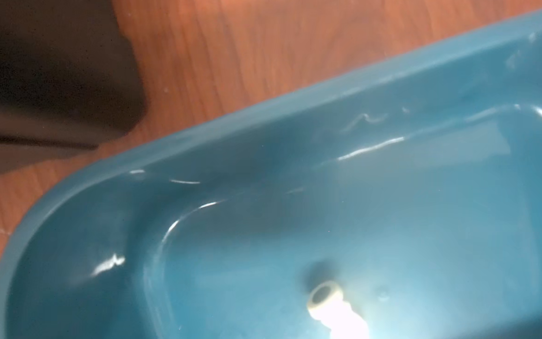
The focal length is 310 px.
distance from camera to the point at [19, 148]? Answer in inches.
4.9 in
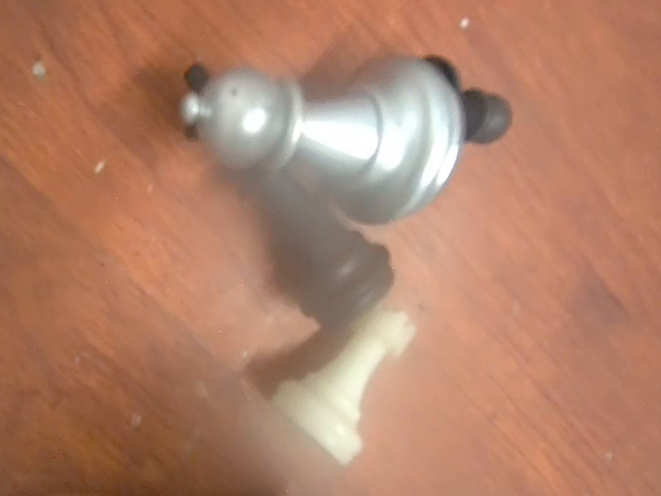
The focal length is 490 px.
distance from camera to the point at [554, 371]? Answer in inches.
4.9 in
